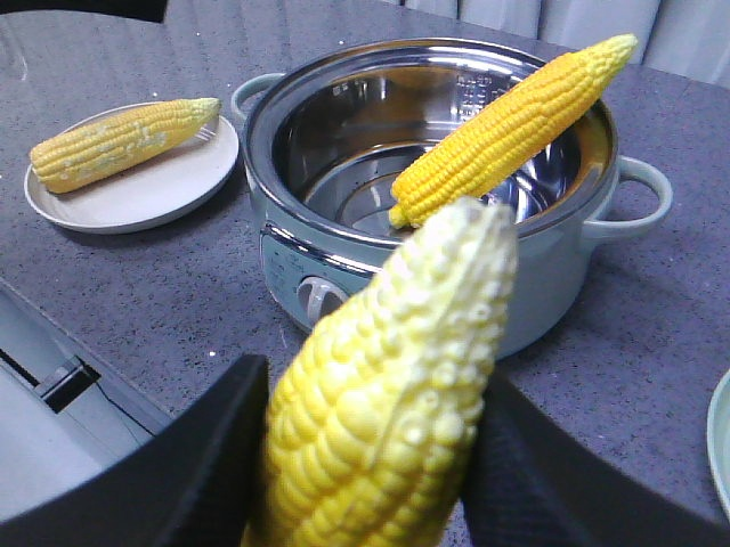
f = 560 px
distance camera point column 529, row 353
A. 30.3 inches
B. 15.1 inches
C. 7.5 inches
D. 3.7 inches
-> B. 15.1 inches
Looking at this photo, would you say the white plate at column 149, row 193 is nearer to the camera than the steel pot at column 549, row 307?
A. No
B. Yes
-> A. No
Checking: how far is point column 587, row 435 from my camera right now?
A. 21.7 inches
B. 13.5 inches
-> B. 13.5 inches
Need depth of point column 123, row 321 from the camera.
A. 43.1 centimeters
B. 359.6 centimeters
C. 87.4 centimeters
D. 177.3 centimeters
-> A. 43.1 centimeters
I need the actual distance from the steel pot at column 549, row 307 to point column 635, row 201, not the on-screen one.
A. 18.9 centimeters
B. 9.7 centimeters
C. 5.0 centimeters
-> A. 18.9 centimeters
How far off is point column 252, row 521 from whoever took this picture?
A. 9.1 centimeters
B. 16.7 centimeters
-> A. 9.1 centimeters
